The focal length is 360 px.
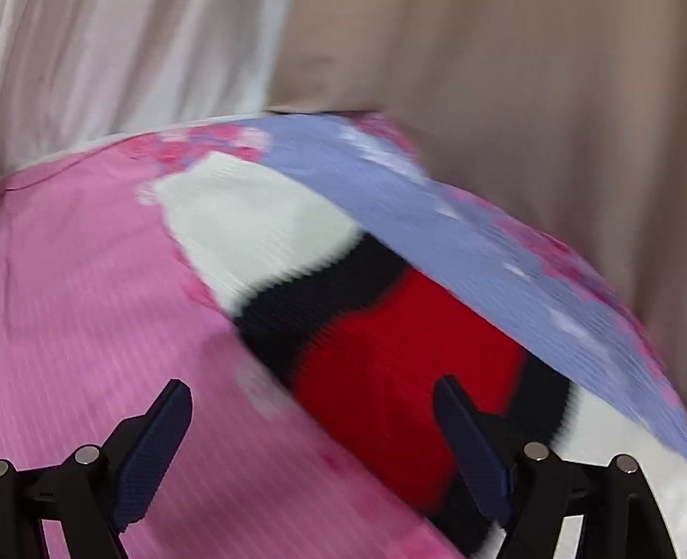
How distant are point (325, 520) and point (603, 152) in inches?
15.24

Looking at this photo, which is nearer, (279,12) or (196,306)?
(196,306)

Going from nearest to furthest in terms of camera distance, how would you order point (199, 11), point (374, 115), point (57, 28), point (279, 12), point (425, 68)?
point (57, 28) → point (199, 11) → point (279, 12) → point (425, 68) → point (374, 115)

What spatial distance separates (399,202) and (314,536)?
275mm

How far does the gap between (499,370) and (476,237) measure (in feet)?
0.463

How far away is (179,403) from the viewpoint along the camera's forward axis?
0.317ft

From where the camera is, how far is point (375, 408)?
19.1 centimetres

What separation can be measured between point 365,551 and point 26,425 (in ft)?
0.658

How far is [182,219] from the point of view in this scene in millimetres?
253

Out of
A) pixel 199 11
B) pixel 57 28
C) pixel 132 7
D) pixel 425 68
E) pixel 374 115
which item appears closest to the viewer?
pixel 57 28

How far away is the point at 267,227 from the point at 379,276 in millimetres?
91

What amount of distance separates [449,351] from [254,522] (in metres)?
0.158

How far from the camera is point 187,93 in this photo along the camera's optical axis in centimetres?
32.4

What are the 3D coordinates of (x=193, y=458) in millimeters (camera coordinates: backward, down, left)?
(-154, 92, 75)

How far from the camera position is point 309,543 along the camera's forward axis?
0.464 ft

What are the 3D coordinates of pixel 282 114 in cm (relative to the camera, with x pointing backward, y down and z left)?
(-38.4, -19.5, 6.8)

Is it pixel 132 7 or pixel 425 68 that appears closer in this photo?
pixel 132 7

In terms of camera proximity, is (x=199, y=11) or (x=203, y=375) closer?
(x=203, y=375)

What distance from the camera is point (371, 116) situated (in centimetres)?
43.2

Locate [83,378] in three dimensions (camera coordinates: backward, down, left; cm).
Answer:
(-16.0, 5.8, 14.9)

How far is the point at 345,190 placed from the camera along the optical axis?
1.043ft

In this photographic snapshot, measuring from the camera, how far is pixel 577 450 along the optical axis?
0.192 meters

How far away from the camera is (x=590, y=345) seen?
0.273 m
